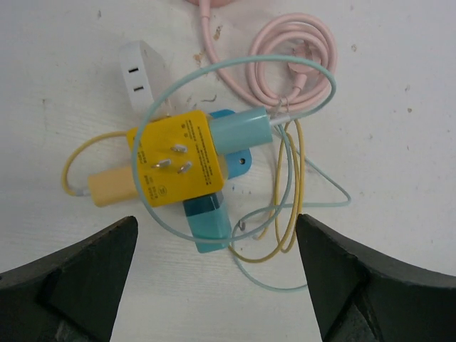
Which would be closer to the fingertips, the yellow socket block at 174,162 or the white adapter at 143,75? yellow socket block
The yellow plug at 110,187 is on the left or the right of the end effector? left
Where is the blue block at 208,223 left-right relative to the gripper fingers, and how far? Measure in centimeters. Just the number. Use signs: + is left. 1.0
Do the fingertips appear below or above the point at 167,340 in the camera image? above
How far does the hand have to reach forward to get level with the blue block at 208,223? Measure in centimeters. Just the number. 3.0
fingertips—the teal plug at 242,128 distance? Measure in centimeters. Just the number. 7.7
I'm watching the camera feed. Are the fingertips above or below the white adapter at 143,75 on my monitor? below
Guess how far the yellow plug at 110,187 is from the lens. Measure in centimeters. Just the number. 21.1
